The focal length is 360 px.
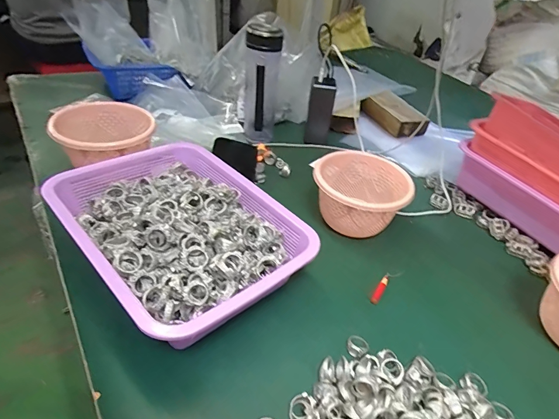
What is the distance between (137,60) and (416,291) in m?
0.786

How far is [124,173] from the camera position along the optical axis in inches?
20.76

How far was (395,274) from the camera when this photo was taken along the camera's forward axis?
504mm

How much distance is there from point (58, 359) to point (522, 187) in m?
1.251

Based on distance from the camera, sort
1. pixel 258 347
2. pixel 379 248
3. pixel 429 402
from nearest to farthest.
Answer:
pixel 429 402, pixel 258 347, pixel 379 248

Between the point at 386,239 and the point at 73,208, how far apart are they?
0.448m

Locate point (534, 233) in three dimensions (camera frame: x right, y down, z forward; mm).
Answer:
(420, 40, 573)

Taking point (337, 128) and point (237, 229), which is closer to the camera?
point (237, 229)

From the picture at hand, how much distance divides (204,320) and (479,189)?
55.5 cm

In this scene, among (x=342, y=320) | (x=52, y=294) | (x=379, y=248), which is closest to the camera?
(x=342, y=320)

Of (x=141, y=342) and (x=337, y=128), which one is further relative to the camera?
(x=337, y=128)

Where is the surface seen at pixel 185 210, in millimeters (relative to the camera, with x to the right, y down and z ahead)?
(-118, 3, 464)

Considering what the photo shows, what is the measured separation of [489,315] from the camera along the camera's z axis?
1.578 ft

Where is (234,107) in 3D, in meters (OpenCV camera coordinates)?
(-0.099, -0.226, 0.826)

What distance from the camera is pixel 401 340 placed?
429mm

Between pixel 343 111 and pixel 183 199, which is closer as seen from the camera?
pixel 183 199

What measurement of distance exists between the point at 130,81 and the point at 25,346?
2.902 feet

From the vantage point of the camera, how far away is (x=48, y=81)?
86.0 cm

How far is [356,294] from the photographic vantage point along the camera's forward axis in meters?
0.477

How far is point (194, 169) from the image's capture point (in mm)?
583

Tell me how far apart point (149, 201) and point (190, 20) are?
2.008ft

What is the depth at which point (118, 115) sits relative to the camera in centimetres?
65.1

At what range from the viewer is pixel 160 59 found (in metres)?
0.919
